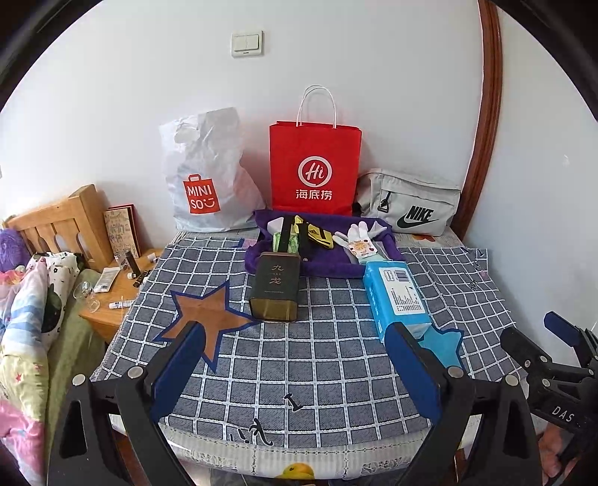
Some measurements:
What depth does the camera see the checked cloth @ <321, 359> at? Round it. Spell it out. Thirty-four centimetres.
What depth does the camera see the red paper bag @ <315, 168> at? Round it. Spell it out. Fifty-five centimetres.
What depth does the camera see the white glove @ <359, 239> at? Round it. Spell it out. Fifty-five centimetres.
